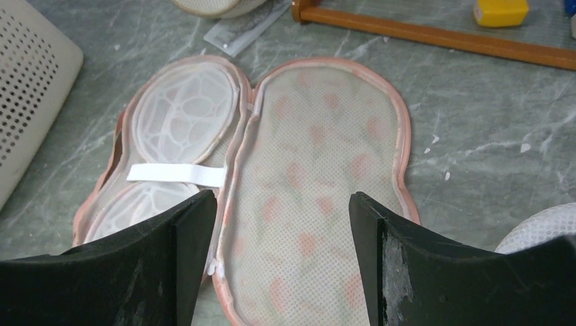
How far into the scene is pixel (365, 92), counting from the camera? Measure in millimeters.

It's roughly 341 millimeters from the lens.

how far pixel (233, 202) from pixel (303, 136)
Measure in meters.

About 0.108 meters, straight-line.

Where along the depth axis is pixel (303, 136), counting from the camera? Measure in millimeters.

Close to 337 millimeters.

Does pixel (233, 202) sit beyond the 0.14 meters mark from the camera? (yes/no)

yes

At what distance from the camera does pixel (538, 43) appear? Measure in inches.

The depth is 12.2 inches.

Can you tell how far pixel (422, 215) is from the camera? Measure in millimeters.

Estimated at 274 millimeters.

